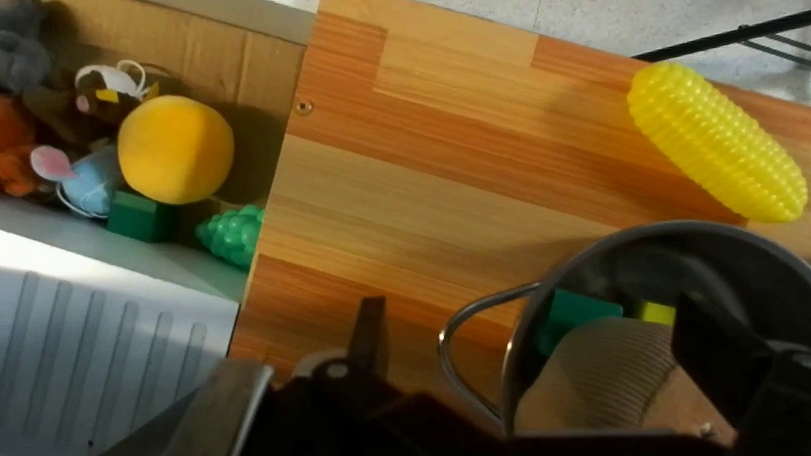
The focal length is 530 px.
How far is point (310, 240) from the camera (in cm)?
27.6
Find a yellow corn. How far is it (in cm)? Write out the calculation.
Location: (717, 144)
Edges: (634, 77), (801, 214)
Apparent span = √((801 - 634)² + (214 - 77)²) = 216 px
Physical span ≈ 9.3 cm
Distance from the camera = focal length × physical span / apparent span = 530 × 9.3 / 216 = 22.8 cm
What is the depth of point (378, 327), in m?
0.133
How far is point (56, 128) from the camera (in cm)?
33.9
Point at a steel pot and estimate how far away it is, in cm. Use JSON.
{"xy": [685, 229], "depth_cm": 20.4}
